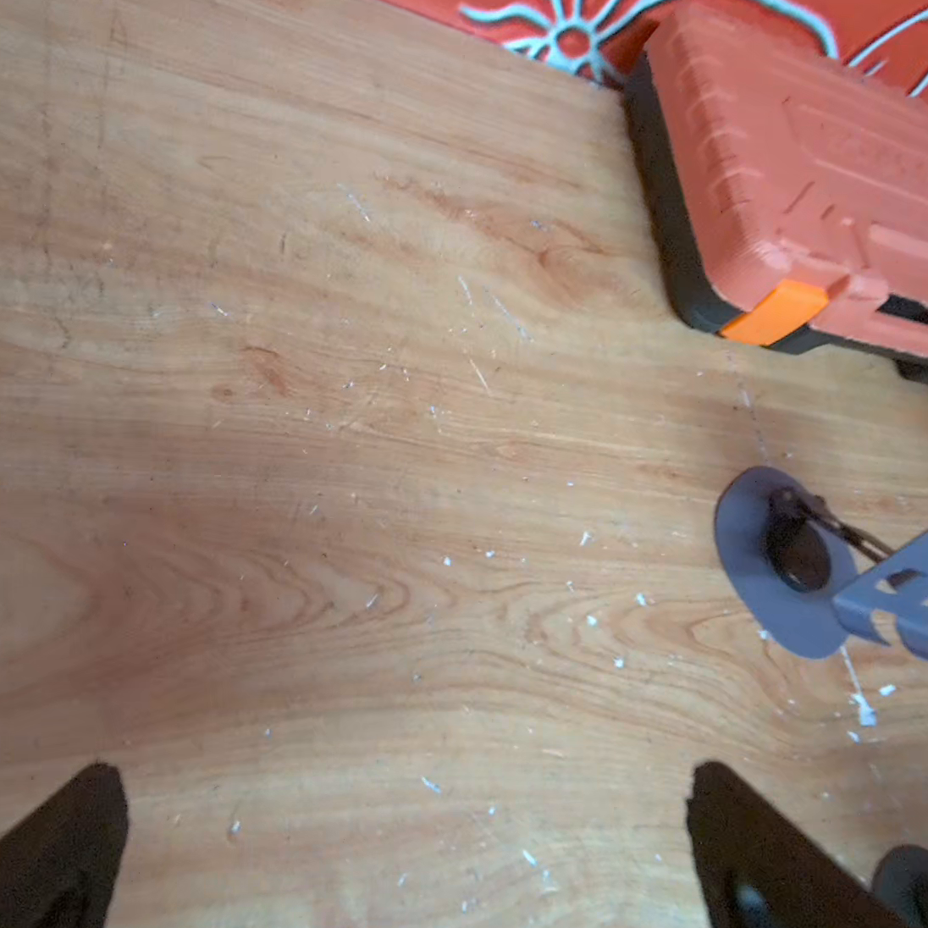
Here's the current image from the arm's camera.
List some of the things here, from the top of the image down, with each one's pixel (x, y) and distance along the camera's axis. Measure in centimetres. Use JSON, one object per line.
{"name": "black round object", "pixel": [799, 555], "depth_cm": 26.8}
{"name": "round gray metal base", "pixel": [806, 625], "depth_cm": 26.1}

